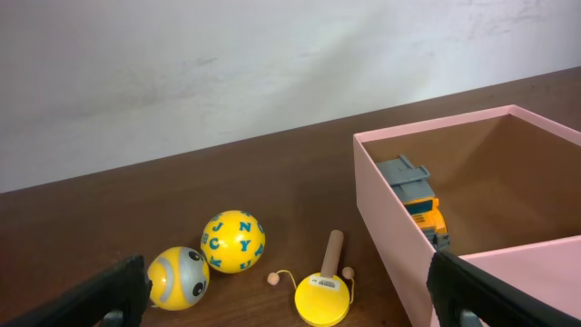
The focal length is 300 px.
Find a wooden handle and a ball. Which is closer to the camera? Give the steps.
Wooden handle: at (336, 239), depth ~ 31.4 cm
Ball: at (232, 236), depth ~ 28.1 cm
Depths: 28.1 < 31.4
Answer: ball
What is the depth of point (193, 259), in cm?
27.1
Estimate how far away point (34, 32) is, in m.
0.47
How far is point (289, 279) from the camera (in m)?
0.30
